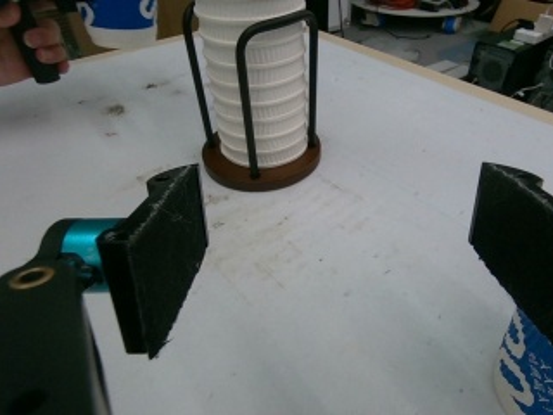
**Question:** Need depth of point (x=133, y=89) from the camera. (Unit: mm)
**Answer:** 478 millimeters, roughly.

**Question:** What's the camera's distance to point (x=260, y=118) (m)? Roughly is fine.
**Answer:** About 0.29 meters from the camera.

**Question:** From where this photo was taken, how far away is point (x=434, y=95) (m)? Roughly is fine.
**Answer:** The camera is 0.43 meters from point (x=434, y=95).

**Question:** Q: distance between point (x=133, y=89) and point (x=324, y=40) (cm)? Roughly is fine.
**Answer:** They're about 30 centimeters apart.

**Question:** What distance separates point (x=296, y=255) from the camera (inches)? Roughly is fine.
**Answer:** Its depth is about 10 inches.

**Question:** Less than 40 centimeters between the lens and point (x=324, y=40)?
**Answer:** No

